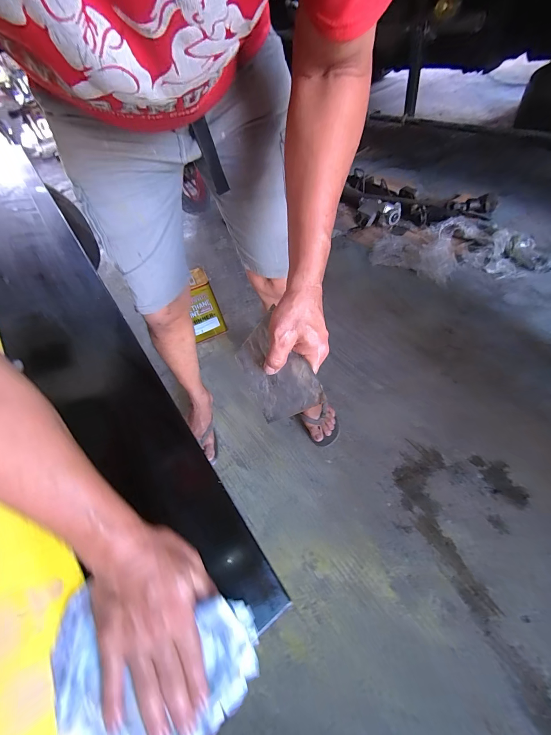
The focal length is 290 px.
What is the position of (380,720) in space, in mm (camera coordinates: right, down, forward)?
(200, 674, 558)

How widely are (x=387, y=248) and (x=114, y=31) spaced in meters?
1.411

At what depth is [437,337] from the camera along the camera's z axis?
108.9 cm

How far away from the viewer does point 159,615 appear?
0.286 meters

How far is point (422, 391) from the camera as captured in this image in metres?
0.929

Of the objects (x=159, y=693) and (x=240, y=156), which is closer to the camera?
(x=159, y=693)

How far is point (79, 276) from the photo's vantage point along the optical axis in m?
0.622

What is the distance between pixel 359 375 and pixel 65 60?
0.954 meters

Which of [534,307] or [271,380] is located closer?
[271,380]

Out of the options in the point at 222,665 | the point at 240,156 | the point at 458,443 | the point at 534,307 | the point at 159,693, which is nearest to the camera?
the point at 159,693

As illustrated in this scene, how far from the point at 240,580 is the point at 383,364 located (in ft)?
2.737

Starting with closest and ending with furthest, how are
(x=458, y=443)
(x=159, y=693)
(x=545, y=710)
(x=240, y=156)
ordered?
1. (x=159, y=693)
2. (x=240, y=156)
3. (x=545, y=710)
4. (x=458, y=443)

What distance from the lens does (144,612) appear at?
11.19 inches

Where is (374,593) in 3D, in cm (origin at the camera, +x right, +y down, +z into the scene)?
(22.6, 51.2, 66.4)

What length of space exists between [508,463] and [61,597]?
0.962 m

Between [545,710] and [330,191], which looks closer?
[330,191]

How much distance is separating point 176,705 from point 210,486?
0.655ft

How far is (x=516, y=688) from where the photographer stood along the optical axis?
0.564 metres

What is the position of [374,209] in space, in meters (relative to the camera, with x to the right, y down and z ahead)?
(0.512, -0.818, 1.518)

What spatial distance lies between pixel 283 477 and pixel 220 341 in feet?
2.077

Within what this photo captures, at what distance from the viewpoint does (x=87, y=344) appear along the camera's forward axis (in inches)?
19.84

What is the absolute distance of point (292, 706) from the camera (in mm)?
597

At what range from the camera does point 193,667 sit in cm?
29.2
